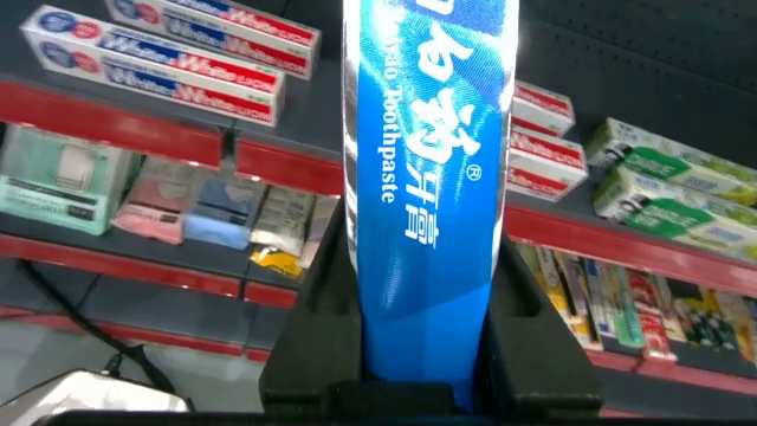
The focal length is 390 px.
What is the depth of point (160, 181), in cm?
74.1
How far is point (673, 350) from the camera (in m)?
0.870
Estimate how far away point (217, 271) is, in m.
0.734
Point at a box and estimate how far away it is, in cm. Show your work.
Position in the image: (88, 49)
Edge pixels: (144, 94), (160, 38)
Size in pixels = sqrt((160 - 144)^2 + (94 - 38)^2) = 58 px
True size ≈ 5.4 cm
Distance from the camera = focal length * true size / size in pixels = 390 * 5.4 / 58 = 36.3 cm
